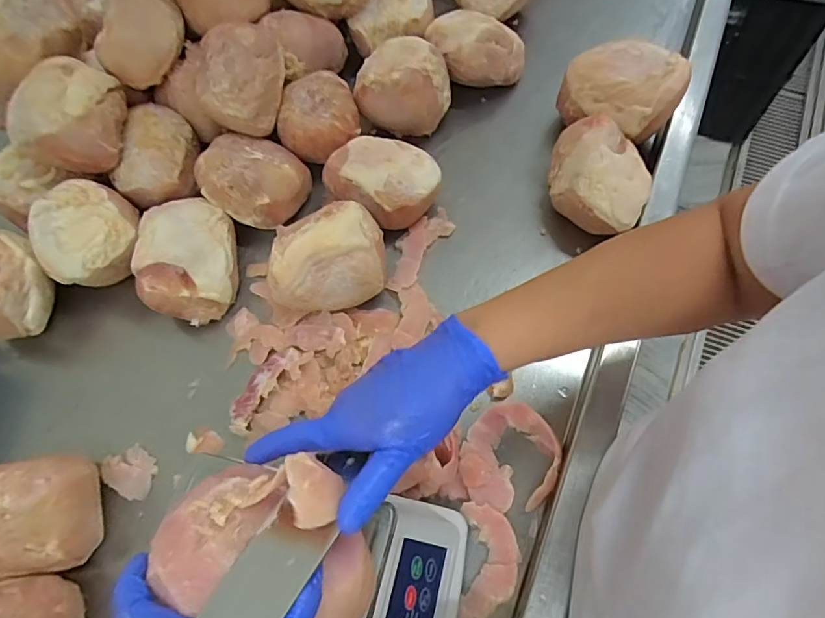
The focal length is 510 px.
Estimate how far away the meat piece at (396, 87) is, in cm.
69.9
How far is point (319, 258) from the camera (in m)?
0.533
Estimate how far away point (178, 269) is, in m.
0.580
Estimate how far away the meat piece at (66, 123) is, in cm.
61.7
